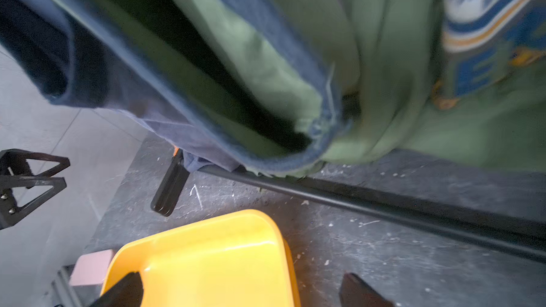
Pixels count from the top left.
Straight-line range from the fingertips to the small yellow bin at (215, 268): 0.272 m.
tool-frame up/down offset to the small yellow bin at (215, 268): Down by 0.206 m.
